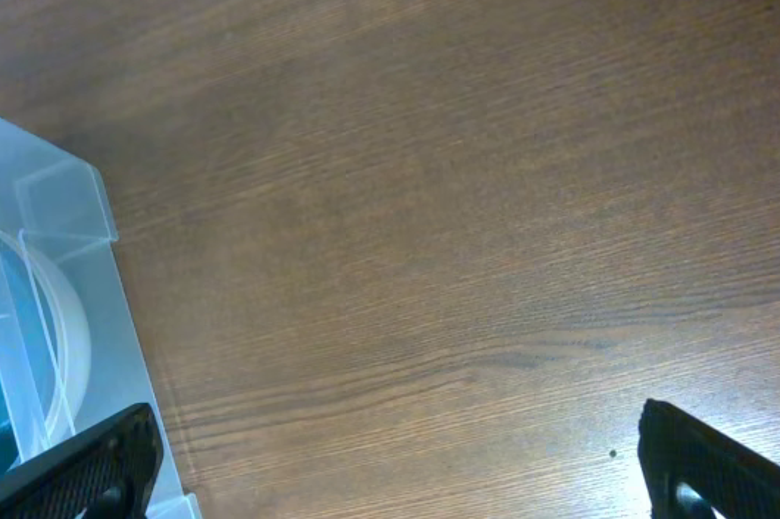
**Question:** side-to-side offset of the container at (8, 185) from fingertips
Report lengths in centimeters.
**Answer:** left by 23.5

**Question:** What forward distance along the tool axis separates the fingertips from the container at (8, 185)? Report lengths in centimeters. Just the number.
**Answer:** 20.8

